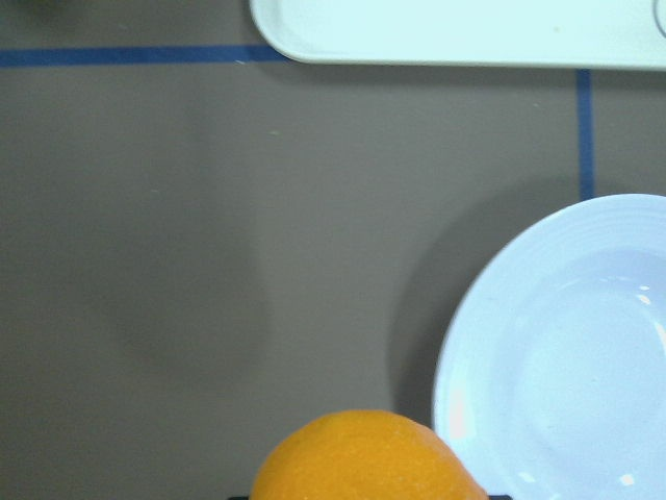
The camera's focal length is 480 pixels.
[request] Compute the depth of the plate at 567,359 in camera coordinates.
[reply] 10.8 inches
[request] Give an estimate of the distance between the plate at 567,359 and pixel 32,34.
[reply] 13.3 inches
[request] Please estimate how far pixel 224,241 lies from pixel 399,371.
[reply] 4.7 inches
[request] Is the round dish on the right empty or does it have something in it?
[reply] The part of the dish in view looks empty.
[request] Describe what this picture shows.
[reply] A rounded orange object is at the bottom edge of a grey surface marked with blue lines, with a round white dish on the right and part of a white tray along the top.
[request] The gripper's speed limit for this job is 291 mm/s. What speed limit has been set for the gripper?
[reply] The gripper's speed limit is 291 mm/s.
[request] Are the camera and pixel 658,445 more than 21 inches apart? Answer yes or no.
[reply] No
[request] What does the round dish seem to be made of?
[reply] It looks like glossy ceramic or plastic.
